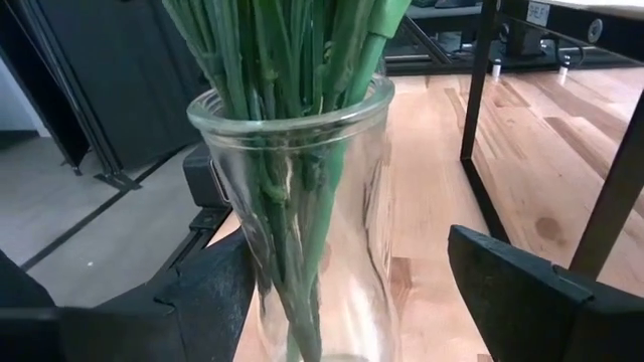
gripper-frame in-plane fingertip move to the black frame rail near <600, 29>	right by 9cm, up by 7cm
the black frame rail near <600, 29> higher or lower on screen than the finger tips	higher
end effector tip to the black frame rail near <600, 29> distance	11cm
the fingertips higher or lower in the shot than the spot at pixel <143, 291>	higher
